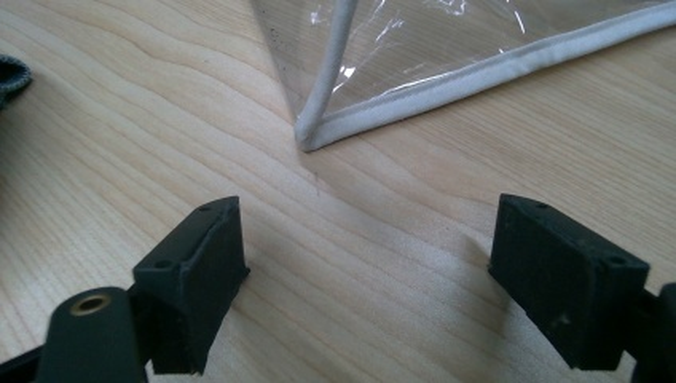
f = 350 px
The point at 408,182 is at a depth of 12 centimeters.
The camera depth at the point at 573,193 is 12 centimeters.
Of the two, the point at 349,114 and the point at 426,358, the farther is the point at 349,114.
The 3D distance between the point at 279,107 and the point at 573,193 comes to 11 centimeters.
Relative to the camera, the point at 400,335 sits at a depth of 10 centimeters.
The camera sees the point at 279,107 at a depth of 14 centimeters.
